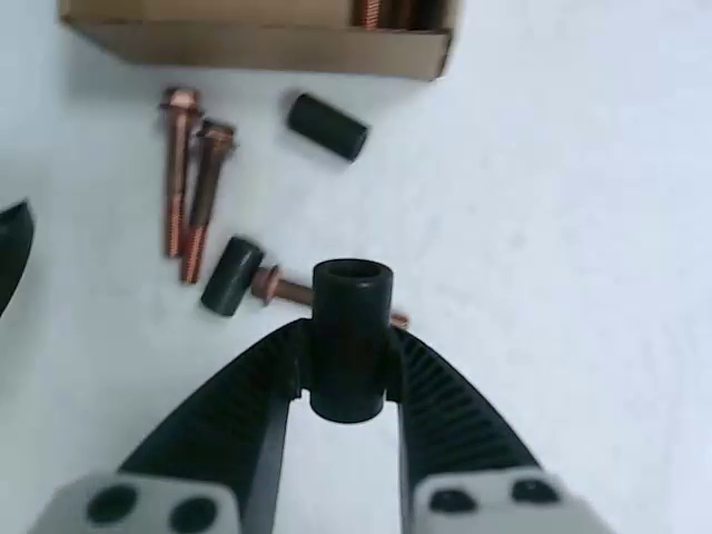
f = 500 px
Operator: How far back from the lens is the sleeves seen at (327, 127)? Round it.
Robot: 22 cm.
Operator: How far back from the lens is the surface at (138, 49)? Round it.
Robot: 22 cm.
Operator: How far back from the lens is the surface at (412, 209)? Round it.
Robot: 23 cm.
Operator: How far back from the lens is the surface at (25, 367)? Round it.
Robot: 26 cm.
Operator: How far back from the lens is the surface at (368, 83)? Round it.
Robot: 23 cm.
